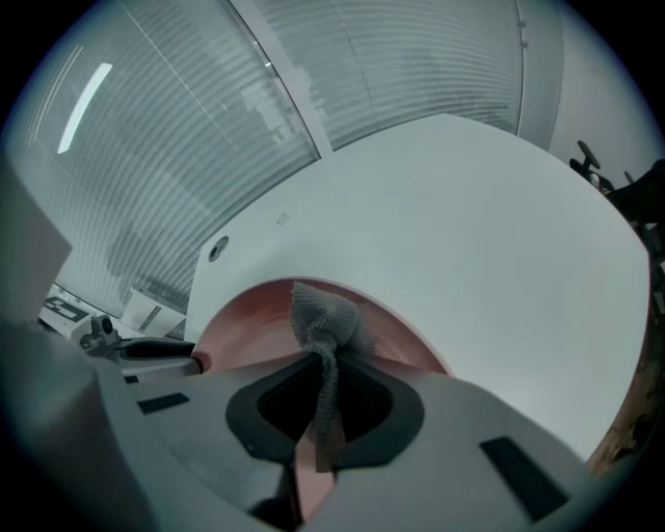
### What is the true 3D distance from the spot at pixel (318, 351) to the crumpled grey cloth located at (322, 321)? Reply in plain English.
The distance separating the spot at pixel (318, 351) and the crumpled grey cloth located at (322, 321) is roughly 2.0 cm.

### What is the true 3D distance from the spot at pixel (246, 227) to the spot at pixel (447, 273)? Reply in plain English.
The distance separating the spot at pixel (246, 227) and the spot at pixel (447, 273) is roughly 32.8 cm.

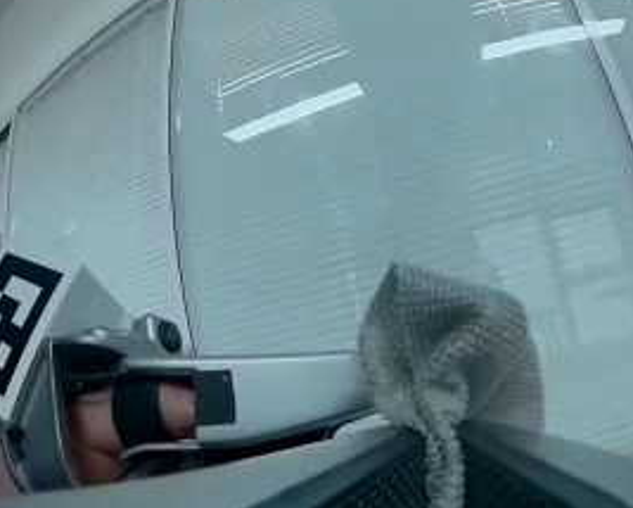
### What is the true 3D distance from the cloth located at (446, 362) to the spot at pixel (487, 381)? Reply in plain English.
The distance separating the cloth located at (446, 362) and the spot at pixel (487, 381) is roughly 1.5 cm.

### What is the true 3D distance from the spot at pixel (418, 435) to the spot at pixel (307, 32)? Reply in plain English.
The distance separating the spot at pixel (418, 435) and the spot at pixel (307, 32) is roughly 94.8 cm.

